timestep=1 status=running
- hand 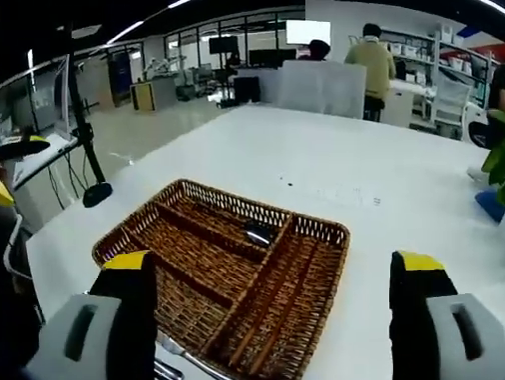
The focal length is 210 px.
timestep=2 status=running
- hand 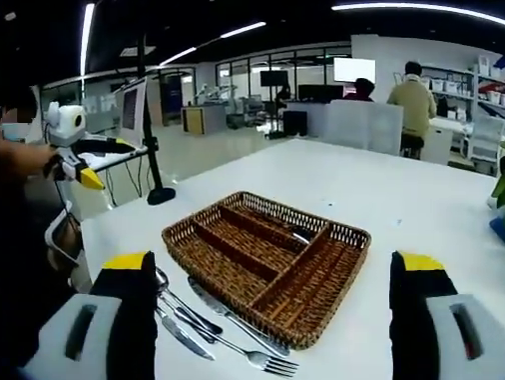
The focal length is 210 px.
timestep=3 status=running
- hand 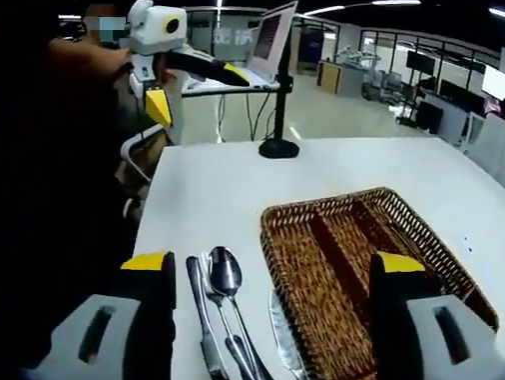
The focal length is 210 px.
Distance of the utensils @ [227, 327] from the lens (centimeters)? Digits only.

20.6

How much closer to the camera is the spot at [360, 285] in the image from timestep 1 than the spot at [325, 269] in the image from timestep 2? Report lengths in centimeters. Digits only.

8.9

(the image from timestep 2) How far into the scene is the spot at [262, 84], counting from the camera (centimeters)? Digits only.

389.3

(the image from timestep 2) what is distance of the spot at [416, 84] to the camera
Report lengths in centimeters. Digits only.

146.7

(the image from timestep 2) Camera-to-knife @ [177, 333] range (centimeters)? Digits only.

25.3

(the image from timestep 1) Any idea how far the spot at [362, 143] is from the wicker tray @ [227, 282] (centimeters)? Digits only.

61.3

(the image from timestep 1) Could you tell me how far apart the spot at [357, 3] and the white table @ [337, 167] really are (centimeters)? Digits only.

495.9

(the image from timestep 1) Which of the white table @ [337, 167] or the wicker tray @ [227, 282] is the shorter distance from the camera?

wicker tray

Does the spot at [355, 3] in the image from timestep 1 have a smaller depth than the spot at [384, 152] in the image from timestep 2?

no

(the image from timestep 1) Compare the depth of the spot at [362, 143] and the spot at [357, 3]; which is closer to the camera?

spot at [362, 143]

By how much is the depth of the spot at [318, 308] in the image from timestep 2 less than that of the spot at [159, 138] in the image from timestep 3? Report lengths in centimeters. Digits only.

54.0

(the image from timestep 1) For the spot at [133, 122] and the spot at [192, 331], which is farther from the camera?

spot at [133, 122]

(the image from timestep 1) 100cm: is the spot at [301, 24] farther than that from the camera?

yes

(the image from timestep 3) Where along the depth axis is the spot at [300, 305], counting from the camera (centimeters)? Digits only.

22.8

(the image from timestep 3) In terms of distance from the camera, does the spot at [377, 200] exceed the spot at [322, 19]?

no

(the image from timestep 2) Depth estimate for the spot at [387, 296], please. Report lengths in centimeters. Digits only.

28.0

